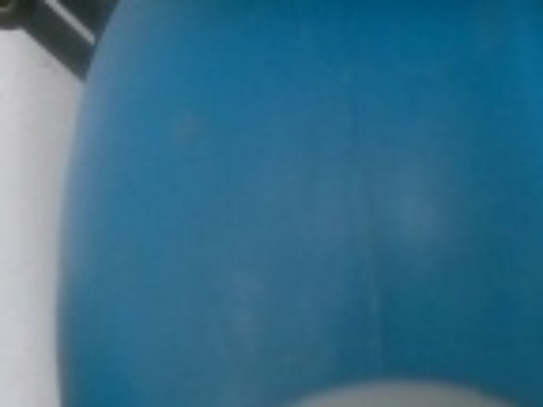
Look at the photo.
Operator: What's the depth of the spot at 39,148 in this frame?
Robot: About 28.7 cm from the camera.
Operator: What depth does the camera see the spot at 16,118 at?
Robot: I'd estimate 28.5 cm.
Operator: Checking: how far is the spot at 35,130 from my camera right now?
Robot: It's about 28.5 cm away.
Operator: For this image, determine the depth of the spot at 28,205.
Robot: That's 29.2 cm.
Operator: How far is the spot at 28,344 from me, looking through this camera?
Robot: 30.4 cm or so.
